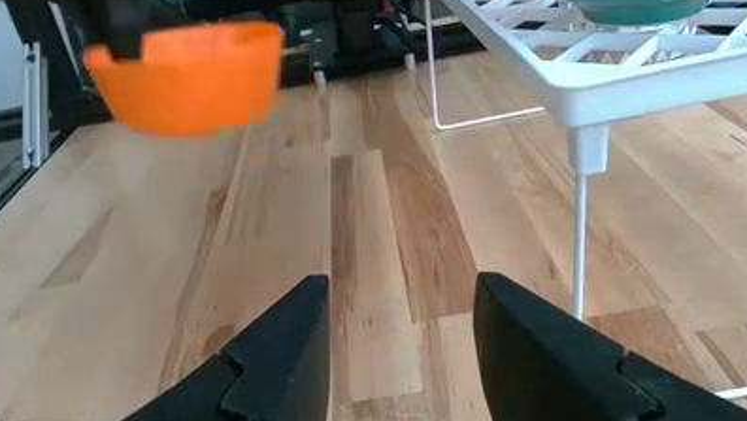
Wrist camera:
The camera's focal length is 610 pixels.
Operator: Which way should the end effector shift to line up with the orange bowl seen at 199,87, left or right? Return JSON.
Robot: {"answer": "left"}
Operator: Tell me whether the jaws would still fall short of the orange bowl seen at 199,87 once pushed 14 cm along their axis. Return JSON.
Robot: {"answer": true}
